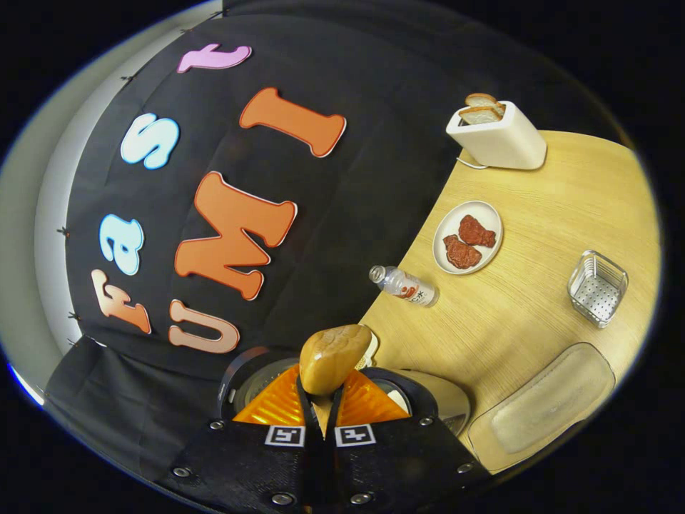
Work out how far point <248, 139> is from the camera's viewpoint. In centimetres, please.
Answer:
Approximately 52.8 cm.
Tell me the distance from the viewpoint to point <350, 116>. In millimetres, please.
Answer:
Estimated at 563 mm.
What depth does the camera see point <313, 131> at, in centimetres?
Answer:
Estimated at 56.3 cm.
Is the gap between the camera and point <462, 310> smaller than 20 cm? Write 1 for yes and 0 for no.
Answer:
0
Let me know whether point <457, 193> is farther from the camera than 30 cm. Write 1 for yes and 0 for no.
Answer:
1
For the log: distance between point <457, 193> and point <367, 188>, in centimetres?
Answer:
Estimated: 28.8 cm.
